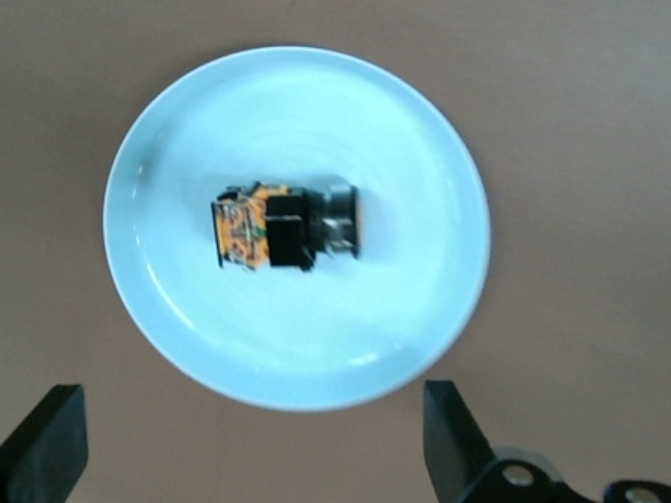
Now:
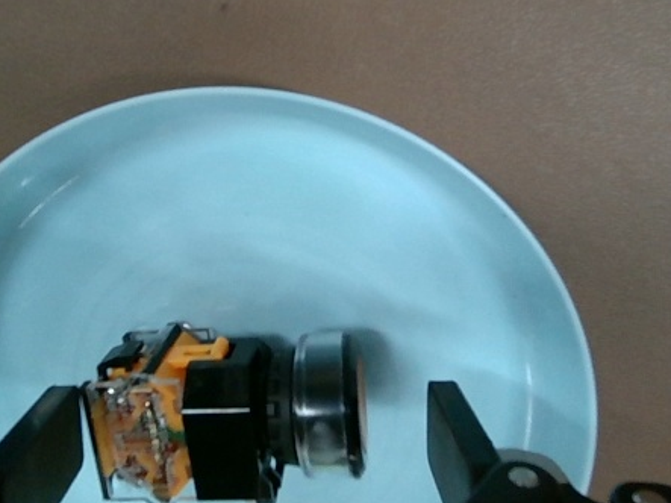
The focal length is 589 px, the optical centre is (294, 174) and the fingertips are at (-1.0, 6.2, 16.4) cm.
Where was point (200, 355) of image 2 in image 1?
[273, 192]
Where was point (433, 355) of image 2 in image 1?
[401, 204]
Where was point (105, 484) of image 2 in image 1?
[221, 259]
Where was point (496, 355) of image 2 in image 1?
[436, 207]
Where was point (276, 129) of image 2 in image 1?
[317, 71]
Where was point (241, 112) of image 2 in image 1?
[298, 61]
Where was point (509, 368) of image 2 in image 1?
[443, 215]
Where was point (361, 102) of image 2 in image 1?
[367, 56]
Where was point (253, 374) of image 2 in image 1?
[303, 201]
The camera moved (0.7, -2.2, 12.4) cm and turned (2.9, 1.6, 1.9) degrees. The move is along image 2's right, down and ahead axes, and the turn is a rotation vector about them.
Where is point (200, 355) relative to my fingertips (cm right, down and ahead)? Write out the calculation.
Match in image 1: (273, 192)
Lens distortion: small
Without the rotation = (273, 192) rotated by (-2.9, -1.6, -1.9) degrees = (258, 223)
Parallax in y = 223 - 355 = -132 px
Pixels from centre = 223 - 174 = 49 px
Depth = (focal length · move down - pixels from centre · move ahead) / parallax = (589 · (-2.2) - 49 · 12.4) / (-132) = (-1295.8 - 607.6) / (-132) = -1903.4 / (-132) = 14.4 cm
Right of the camera = (x - centre x) · depth / focal length = (200 - 294) · 14.4 / 589 = -2.3 cm
Down from the camera = (y - centre y) · depth / focal length = (355 - 174) · 14.4 / 589 = 4.4 cm
From the fingertips = (right, down, depth) - fingertips = (-2.3, 4.4, 14.4) - (-1.0, 6.2, 16.4) = (-1.3, -1.8, -2.0) cm
Between the fingers? no
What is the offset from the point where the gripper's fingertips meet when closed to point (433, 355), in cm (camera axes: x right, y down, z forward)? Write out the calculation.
Match in image 1: (401, 204)
Lens distortion: small
Without the rotation = (401, 204) rotated by (-2.9, -1.6, -1.9) degrees = (386, 230)
Parallax in y = 230 - 355 = -125 px
Pixels from centre = 230 - 174 = 56 px
Depth = (focal length · move down - pixels from centre · move ahead) / parallax = (589 · (-2.2) - 56 · 12.4) / (-125) = (-1295.8 - 694.4) / (-125) = -1990.2 / (-125) = 15.9 cm
Right of the camera = (x - centre x) · depth / focal length = (433 - 294) · 15.9 / 589 = 3.8 cm
Down from the camera = (y - centre y) · depth / focal length = (355 - 174) · 15.9 / 589 = 4.9 cm
From the fingertips = (right, down, depth) - fingertips = (3.8, 4.9, 15.9) - (-1.0, 6.2, 16.4) = (4.8, -1.3, -0.5) cm
Between the fingers? maybe
